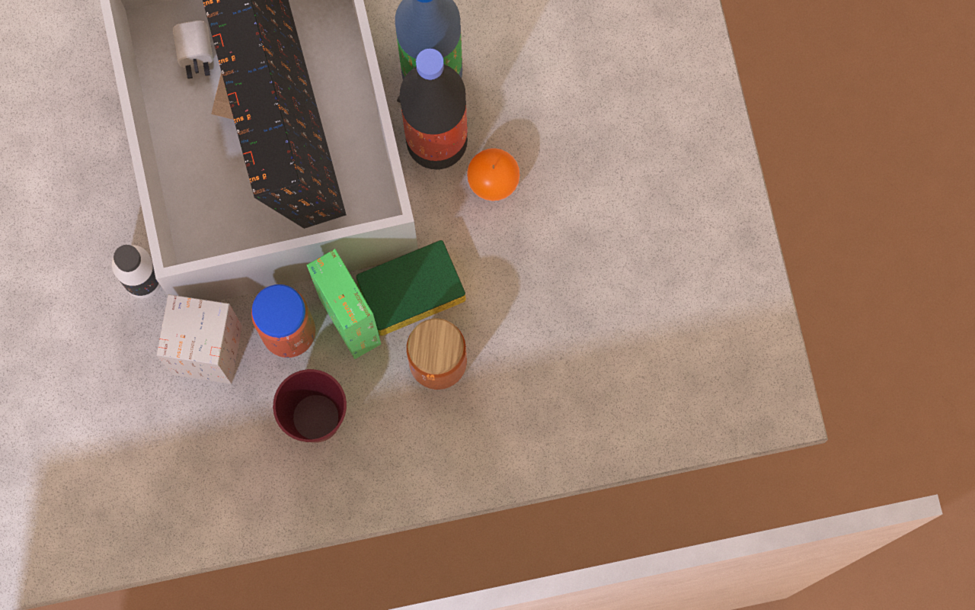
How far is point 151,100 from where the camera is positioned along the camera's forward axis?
261.7cm

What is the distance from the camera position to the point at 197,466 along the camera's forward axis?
2.525m

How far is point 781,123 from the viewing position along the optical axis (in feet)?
10.919

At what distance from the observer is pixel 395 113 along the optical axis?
261.6 cm

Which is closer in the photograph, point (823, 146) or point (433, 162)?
point (433, 162)

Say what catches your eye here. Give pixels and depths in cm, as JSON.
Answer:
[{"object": "bottle", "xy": [434, 112], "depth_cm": 240.0}, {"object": "box", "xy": [199, 338], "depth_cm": 242.5}]

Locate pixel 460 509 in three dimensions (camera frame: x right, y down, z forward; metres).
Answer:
(-0.032, 0.243, 2.513)

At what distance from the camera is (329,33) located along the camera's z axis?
263.5 cm

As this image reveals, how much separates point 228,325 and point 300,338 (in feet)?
0.281

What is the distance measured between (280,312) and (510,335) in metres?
0.296

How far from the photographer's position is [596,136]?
2.609 meters

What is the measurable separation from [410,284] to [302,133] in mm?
241

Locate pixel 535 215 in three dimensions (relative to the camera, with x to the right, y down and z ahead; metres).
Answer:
(0.059, -0.110, 2.588)

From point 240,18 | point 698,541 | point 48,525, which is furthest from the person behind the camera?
point 698,541

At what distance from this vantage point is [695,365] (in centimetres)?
254.9

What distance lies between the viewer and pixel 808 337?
3.256m

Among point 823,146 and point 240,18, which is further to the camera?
point 823,146

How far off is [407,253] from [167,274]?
1.013ft
